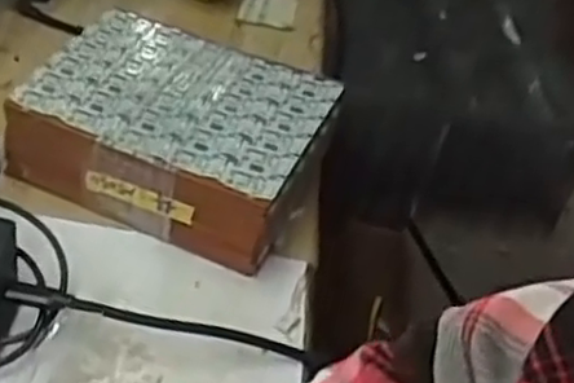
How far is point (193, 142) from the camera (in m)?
0.462
